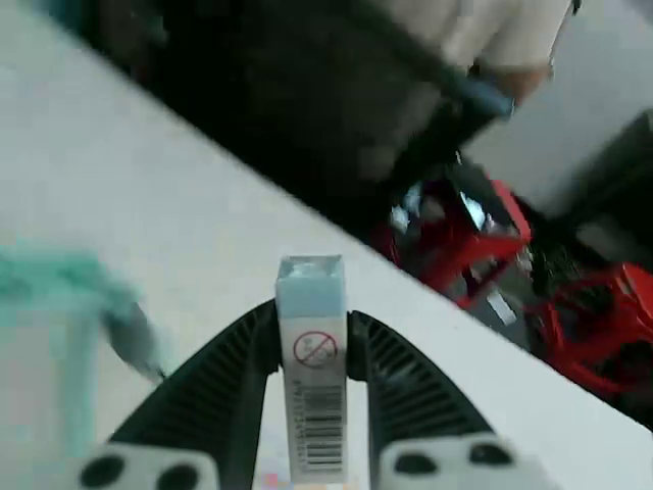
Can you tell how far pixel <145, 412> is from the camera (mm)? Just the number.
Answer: 89
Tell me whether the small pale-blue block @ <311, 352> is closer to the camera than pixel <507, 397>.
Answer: Yes
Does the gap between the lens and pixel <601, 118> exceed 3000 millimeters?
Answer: No
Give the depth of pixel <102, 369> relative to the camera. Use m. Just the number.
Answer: 0.337
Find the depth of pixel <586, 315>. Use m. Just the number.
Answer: 1.831
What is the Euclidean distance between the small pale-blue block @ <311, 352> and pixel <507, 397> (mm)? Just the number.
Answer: 456
